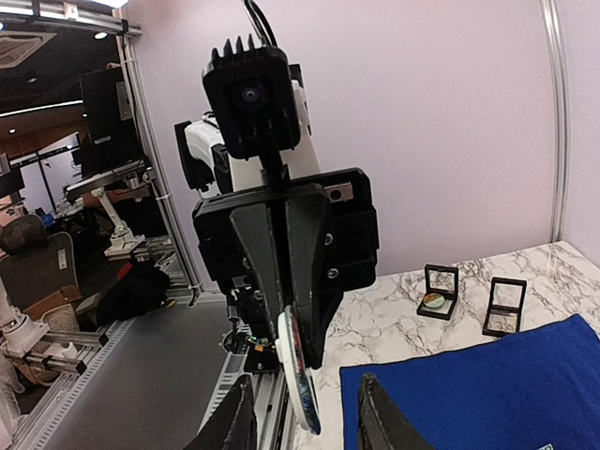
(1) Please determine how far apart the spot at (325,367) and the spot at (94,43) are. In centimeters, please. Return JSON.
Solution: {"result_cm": 426.6}
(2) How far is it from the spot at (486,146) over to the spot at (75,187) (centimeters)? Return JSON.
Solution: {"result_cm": 110.2}
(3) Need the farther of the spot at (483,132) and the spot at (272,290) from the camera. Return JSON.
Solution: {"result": "spot at (483,132)"}
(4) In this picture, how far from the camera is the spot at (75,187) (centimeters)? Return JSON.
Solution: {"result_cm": 77.3}
